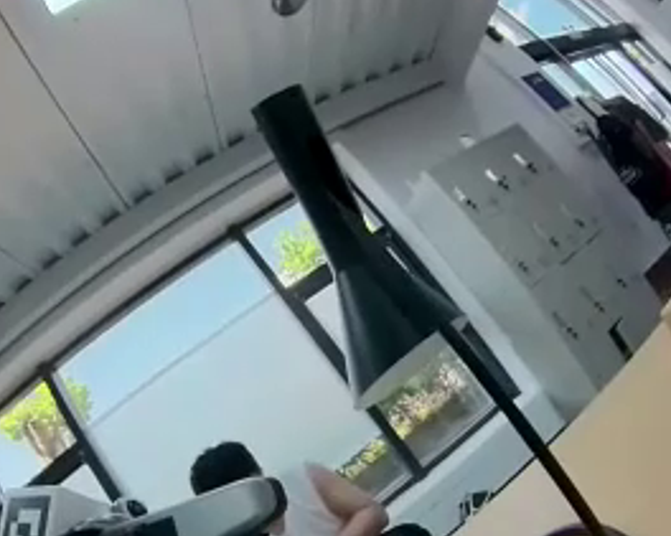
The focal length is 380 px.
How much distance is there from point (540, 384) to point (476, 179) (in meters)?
1.321

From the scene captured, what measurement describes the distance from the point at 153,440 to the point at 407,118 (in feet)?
9.643

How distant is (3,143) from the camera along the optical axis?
1452 mm

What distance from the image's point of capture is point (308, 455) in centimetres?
220.8

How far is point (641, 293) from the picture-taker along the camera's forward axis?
204.7cm

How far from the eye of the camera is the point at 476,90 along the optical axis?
10.668 ft

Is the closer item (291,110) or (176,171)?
(291,110)

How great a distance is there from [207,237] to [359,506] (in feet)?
7.103

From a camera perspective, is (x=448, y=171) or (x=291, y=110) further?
(x=448, y=171)

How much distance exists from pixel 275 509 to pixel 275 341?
2.412 meters

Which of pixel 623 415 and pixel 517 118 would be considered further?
pixel 517 118

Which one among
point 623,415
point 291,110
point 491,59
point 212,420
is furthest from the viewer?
point 491,59

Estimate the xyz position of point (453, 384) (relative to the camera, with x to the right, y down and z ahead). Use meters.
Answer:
(0.825, 0.776, 2.505)

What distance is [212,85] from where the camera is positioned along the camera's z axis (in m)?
2.117

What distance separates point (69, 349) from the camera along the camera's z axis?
2.318 metres

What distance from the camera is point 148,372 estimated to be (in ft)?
7.672

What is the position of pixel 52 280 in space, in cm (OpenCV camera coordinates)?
(-174.9, -1.9, 212.3)

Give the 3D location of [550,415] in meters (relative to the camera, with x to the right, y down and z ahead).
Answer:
(1.388, 0.866, 2.138)

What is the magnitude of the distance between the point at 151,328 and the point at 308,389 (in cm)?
116.2

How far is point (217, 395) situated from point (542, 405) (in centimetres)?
211.0

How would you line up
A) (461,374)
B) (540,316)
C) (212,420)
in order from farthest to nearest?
(461,374), (212,420), (540,316)

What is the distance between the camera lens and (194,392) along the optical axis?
90.96 inches

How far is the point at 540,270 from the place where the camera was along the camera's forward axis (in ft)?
6.666
